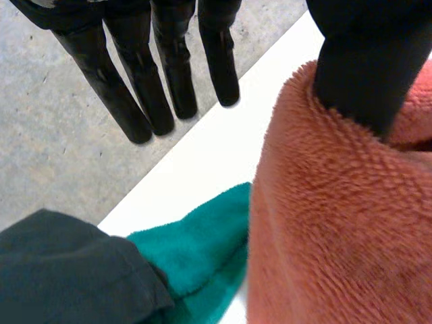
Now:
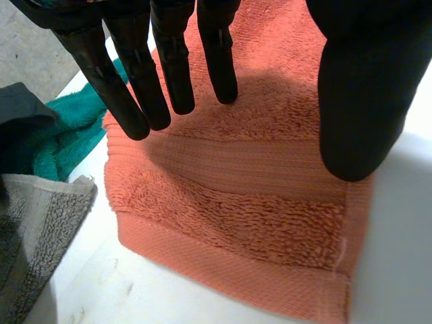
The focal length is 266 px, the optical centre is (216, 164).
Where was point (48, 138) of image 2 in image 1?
[154, 313]
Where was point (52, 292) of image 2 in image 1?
out of view
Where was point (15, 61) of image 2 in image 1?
[99, 157]
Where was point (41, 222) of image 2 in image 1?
out of view
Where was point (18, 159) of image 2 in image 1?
out of view
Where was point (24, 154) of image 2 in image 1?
out of view
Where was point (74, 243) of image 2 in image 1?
out of view
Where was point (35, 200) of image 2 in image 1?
out of view
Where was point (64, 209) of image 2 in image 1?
out of view
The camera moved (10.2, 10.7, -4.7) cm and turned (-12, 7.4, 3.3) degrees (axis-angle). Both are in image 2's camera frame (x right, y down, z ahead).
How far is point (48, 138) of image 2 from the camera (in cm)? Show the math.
Match in image 1: (154, 313)
Lens distortion: small
Corrected for the turn = (154, 313) rotated by (12, -7.4, -3.3) degrees = (131, 254)
Parallax in y = 254 − 138 = 116 px
Pixels from centre = 254 − 164 = 90 px
Depth = (focal length × move down − pixels from centre × move ahead) / parallax = (266 × 10.7 − 90 × (-4.7)) / 116 = (2846.2 − (-423)) / 116 = 3269.2 / 116 = 28.2 cm
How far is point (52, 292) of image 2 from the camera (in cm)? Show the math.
Match in image 1: out of view, so can't triangulate
Depth by eye ≈ 18.0 cm
